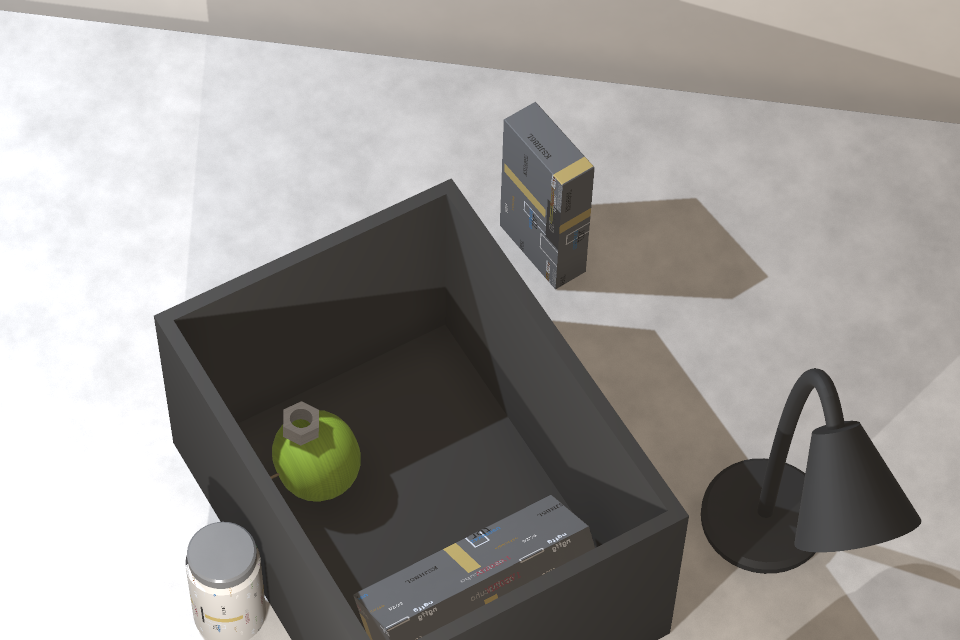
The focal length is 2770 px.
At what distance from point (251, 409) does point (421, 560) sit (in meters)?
0.250

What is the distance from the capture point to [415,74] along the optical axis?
284.5cm

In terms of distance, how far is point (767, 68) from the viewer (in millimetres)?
2827

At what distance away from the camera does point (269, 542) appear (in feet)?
7.841

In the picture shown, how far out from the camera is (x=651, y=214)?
275.5cm

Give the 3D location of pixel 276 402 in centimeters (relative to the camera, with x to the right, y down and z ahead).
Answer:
(-19.3, 7.8, 262.1)

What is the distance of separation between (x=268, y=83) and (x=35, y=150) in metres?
0.247

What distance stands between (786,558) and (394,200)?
54.8 centimetres

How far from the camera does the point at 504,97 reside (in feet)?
9.288

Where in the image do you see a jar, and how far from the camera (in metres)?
(225, 582), 2.389 metres

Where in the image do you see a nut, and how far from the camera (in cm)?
[297,432], 249.0 cm

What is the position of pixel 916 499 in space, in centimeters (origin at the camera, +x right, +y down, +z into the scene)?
(40.7, 16.7, 258.3)

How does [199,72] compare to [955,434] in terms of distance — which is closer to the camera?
[955,434]

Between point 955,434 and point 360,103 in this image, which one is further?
point 360,103

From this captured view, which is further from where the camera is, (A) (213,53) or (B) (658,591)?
(A) (213,53)

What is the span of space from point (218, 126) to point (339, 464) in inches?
18.12

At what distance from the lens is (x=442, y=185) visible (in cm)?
250.0

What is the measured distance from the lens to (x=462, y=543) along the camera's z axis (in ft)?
8.121

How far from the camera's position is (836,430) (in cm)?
226.1
